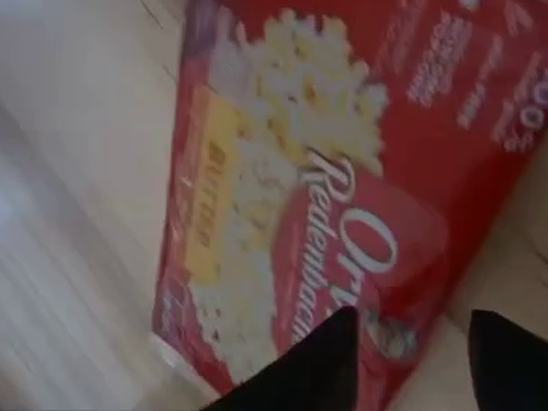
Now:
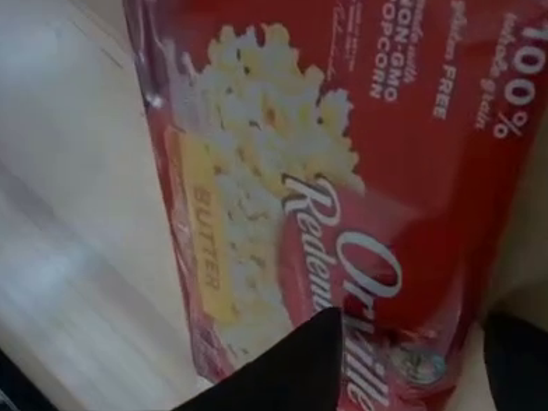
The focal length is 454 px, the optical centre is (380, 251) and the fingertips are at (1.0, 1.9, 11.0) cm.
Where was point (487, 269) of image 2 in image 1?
[469, 262]
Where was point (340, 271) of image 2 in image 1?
[337, 244]
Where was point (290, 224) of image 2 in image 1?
[300, 194]
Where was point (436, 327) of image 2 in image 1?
[415, 308]
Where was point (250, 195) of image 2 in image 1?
[268, 161]
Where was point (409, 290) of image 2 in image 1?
[399, 271]
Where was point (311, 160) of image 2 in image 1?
[338, 140]
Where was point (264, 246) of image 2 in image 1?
[268, 211]
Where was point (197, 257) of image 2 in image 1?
[193, 213]
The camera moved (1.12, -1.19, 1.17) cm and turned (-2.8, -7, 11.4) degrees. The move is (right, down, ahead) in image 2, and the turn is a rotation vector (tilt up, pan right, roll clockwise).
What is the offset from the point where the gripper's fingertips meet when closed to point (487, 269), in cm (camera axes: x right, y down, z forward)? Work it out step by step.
In image 1: (469, 262)
Lens distortion: small
Without the rotation = (469, 262) rotated by (2.8, 7, -11.4) degrees = (526, 216)
Disparity in y = 216 - 269 = -53 px
Pixels from centre = 216 - 251 = -35 px
Depth = (focal length * move down - pixels from centre * move ahead) / disparity = (454 * (-1.19) - (-35) * 1.17) / (-53) = (-540.26 - (-40.95)) / (-53) = -499.31 / (-53) = 9.4 cm
Right of the camera = (x - centre x) * depth / focal length = (487 - 380) * 9.4 / 454 = 2.2 cm
Down from the camera = (y - centre y) * depth / focal length = (269 - 251) * 9.4 / 454 = 0.4 cm
From the fingertips = (right, down, depth) - fingertips = (2.2, 0.4, 9.4) - (1.0, 1.9, 11.0) = (1.2, -1.5, -1.6) cm
Between the fingers? no
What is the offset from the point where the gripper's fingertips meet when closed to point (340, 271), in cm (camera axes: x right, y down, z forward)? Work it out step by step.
In image 1: (337, 244)
Lens distortion: small
Without the rotation = (337, 244) rotated by (2.8, 7, -11.4) degrees = (389, 225)
Disparity in x = 389 - 340 = 49 px
Pixels from centre = 389 - 380 = 9 px
Depth = (focal length * move right - pixels from centre * move ahead) / disparity = (454 * 1.12 - 9 * 1.17) / 49 = (508.48 - 10.53) / 49 = 497.95 / 49 = 10.2 cm
Right of the camera = (x - centre x) * depth / focal length = (340 - 380) * 10.2 / 454 = -0.9 cm
Down from the camera = (y - centre y) * depth / focal length = (271 - 251) * 10.2 / 454 = 0.4 cm
From the fingertips = (right, down, depth) - fingertips = (-0.9, 0.4, 10.2) - (1.0, 1.9, 11.0) = (-1.9, -1.5, -0.8) cm
Between the fingers? maybe
